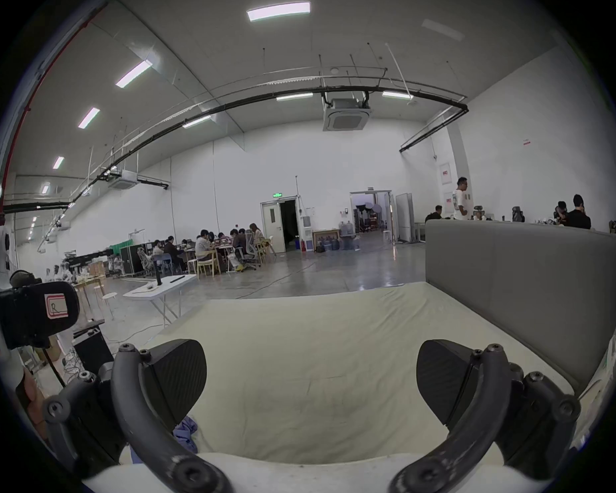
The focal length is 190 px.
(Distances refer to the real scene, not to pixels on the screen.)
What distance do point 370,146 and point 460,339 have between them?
7687 millimetres

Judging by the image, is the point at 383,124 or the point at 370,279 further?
the point at 383,124

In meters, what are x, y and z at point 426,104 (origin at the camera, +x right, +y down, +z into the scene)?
(4.401, -5.334, 4.814)

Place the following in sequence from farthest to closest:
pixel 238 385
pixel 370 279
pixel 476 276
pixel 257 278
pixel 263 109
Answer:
pixel 263 109 > pixel 257 278 > pixel 370 279 > pixel 476 276 > pixel 238 385

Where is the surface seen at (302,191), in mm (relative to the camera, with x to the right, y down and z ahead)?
(-229, -2061, 6952)

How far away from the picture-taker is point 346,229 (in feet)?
21.344

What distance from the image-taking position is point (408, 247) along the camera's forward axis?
5538 mm

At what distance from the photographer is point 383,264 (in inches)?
156.70

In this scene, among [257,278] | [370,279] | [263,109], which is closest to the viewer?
[370,279]

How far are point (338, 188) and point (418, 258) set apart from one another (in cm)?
408.9

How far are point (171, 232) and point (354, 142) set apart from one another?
347.36 inches

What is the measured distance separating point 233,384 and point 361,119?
15.220 feet

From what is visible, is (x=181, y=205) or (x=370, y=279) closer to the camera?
(x=370, y=279)

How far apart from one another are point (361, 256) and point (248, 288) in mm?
3175

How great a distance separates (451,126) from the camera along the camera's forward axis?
16.603 feet

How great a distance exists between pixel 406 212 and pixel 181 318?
6829 mm

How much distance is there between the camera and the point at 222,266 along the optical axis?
16.401ft

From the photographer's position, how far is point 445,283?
1060mm

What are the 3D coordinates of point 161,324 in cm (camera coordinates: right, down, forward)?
(-193.6, 101.3, 185.0)

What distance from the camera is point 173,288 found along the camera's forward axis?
46.22 inches

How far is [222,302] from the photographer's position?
57.72 inches

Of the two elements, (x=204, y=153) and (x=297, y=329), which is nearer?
(x=297, y=329)

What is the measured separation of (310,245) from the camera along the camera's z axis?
6977 millimetres
